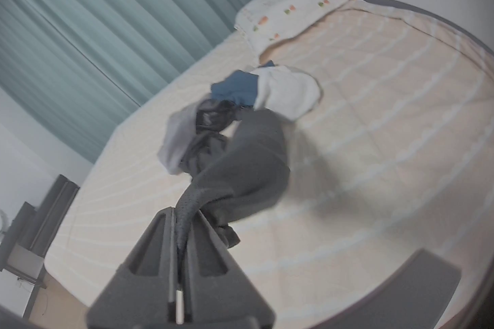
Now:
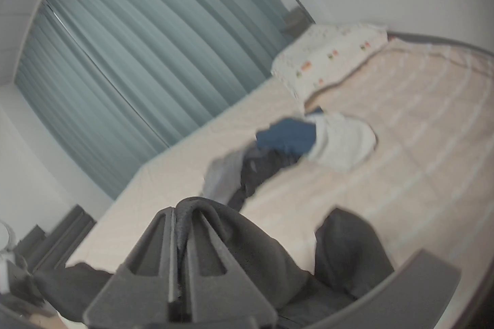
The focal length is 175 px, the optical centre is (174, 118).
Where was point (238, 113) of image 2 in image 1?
[202, 68]
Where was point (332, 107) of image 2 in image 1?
[284, 61]
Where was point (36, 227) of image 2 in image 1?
[25, 204]
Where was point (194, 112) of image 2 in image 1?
[161, 69]
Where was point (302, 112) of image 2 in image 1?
[256, 65]
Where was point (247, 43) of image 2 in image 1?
out of view
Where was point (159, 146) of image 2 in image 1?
[131, 106]
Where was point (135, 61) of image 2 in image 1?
[98, 22]
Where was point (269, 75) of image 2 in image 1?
[233, 30]
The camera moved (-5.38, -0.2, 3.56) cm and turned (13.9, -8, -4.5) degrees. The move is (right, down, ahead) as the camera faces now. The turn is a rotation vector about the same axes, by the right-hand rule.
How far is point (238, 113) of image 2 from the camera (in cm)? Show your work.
Same point in image 1: (202, 68)
Lens distortion: small
With the camera's turn undone = (202, 68) rotated by (-13.9, 8, 4.5) degrees = (229, 114)
Parallax in x = 229 - 238 = -9 px, too small to triangulate
Depth by eye ≈ 104.6 cm
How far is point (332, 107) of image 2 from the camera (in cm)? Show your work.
Same point in image 1: (284, 61)
Lens distortion: too large to triangulate
Depth by eye ≈ 42.0 cm
